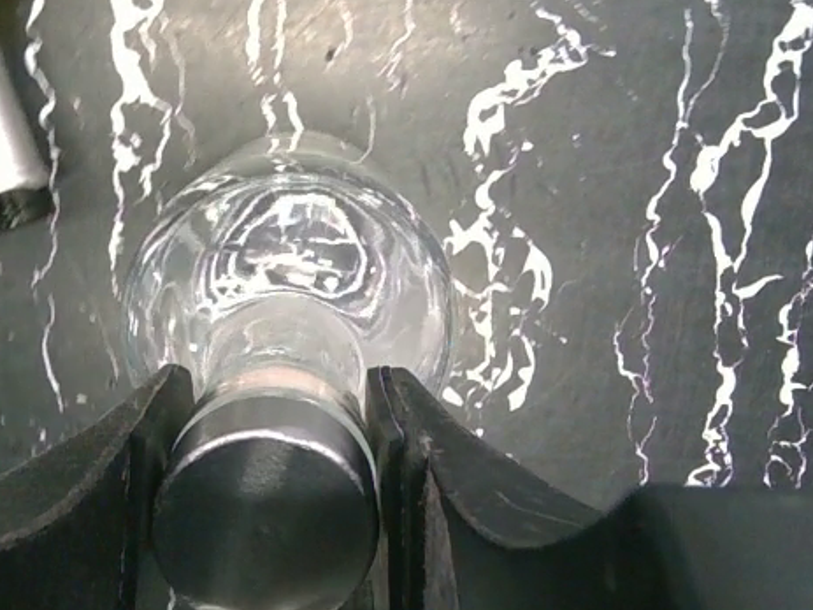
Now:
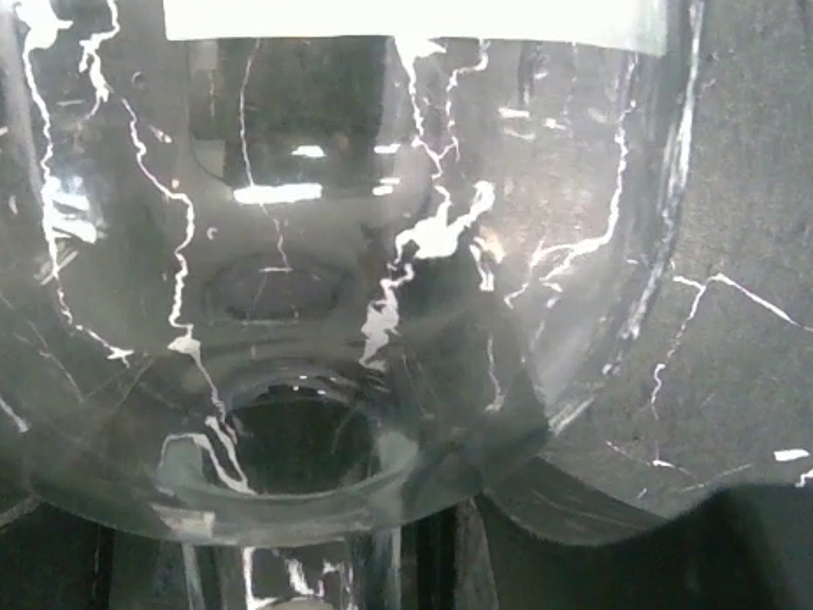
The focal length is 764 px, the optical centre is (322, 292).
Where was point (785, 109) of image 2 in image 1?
[421, 221]
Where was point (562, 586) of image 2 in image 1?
on the gripper
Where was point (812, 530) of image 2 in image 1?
on the gripper
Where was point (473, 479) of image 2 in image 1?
on the gripper
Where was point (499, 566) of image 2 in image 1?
on the gripper
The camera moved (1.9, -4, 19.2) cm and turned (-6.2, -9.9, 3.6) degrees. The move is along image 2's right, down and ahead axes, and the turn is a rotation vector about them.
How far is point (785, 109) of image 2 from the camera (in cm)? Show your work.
Match in image 1: (421, 221)
Lens distortion: small
Corrected for the turn = (421, 221) rotated by (6.2, 9.9, -3.6) degrees = (555, 121)
Parallax in x = 555 - 785 = -230 px
Pixels from centre = 555 - 322 = 233 px
Depth = (focal length · move right - pixels from centre · move ahead) / parallax = (764 · 1.9 - 233 · 19.2) / (-230) = (1451.6 - 4473.6) / (-230) = -3022 / (-230) = 13.1 cm
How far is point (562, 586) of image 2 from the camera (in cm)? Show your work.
Match in image 1: it moves with the camera, so can't triangulate
Estimated depth ≈ 5.0 cm
